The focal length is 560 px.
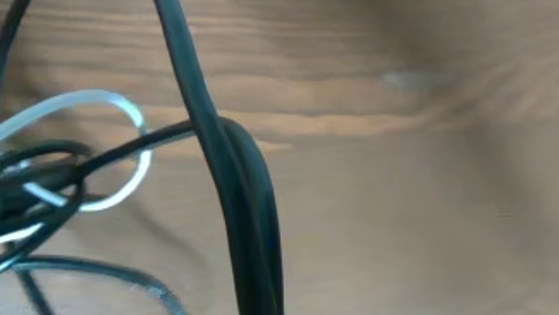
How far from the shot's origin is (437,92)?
476 millimetres

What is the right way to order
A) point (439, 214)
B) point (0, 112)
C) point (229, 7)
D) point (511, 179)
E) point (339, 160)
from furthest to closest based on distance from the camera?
point (511, 179) → point (439, 214) → point (339, 160) → point (229, 7) → point (0, 112)

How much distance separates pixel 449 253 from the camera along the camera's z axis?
1.509 ft

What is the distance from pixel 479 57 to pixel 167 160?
32.6 cm

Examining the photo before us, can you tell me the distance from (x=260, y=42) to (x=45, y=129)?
15.4 cm

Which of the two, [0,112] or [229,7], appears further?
[229,7]

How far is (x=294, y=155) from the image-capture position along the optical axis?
38.2cm

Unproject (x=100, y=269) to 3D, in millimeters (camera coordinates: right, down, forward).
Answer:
(-96, 60, 297)

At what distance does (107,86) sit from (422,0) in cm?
29.1

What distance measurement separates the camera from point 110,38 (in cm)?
31.8

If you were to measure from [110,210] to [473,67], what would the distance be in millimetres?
356

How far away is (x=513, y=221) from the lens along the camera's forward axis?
1.695 feet

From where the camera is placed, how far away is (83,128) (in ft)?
0.992

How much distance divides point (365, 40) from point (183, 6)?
0.503ft

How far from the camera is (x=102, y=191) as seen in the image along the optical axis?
11.92 inches

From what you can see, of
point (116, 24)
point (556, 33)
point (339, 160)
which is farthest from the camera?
point (556, 33)

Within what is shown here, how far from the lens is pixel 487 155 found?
50.6 cm

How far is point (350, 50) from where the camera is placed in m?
0.424

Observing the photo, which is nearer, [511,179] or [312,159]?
[312,159]

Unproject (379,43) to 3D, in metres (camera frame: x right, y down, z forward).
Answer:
(0.078, -0.089, 0.443)

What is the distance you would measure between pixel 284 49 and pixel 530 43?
31.3 cm

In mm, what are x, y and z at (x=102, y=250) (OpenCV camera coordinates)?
(-96, 50, 300)

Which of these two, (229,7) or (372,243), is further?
(372,243)
